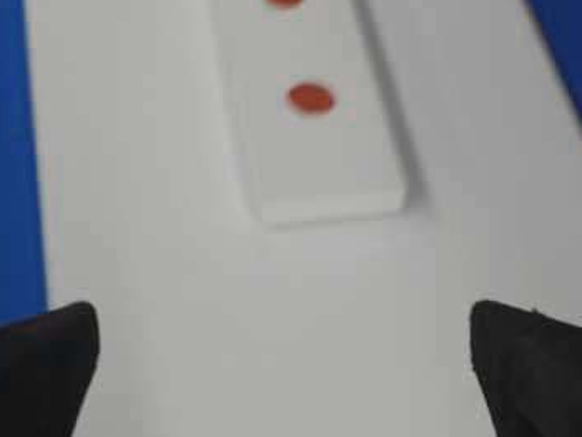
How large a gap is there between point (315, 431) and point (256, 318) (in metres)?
0.050

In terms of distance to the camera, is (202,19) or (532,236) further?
(202,19)

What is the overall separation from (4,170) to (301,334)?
13.9 centimetres

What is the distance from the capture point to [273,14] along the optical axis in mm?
466

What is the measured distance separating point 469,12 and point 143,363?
23.2 cm

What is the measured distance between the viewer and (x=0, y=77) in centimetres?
45.9

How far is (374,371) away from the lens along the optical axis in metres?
0.380

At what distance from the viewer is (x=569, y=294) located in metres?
0.406

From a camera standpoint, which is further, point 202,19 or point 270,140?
point 202,19

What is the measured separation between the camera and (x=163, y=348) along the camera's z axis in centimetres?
38.1

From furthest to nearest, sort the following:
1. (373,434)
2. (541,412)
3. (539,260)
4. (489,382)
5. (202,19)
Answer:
(202,19) → (539,260) → (373,434) → (489,382) → (541,412)

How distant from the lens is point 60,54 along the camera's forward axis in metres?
0.466

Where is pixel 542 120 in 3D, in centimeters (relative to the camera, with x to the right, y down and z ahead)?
(10.7, -4.2, 46.1)

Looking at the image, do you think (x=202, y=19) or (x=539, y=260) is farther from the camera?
(x=202, y=19)

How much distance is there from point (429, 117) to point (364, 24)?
0.200 ft

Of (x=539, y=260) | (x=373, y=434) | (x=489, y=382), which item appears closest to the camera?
(x=489, y=382)

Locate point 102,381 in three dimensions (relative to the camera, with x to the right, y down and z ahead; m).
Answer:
(-0.065, 0.056, 0.372)

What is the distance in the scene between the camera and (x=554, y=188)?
0.438 metres

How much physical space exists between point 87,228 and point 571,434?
0.316m

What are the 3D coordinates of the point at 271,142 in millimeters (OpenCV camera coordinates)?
(-7, -30, 423)

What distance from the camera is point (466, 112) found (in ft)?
1.511

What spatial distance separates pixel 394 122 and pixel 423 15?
6.8cm

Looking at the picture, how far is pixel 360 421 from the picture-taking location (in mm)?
367
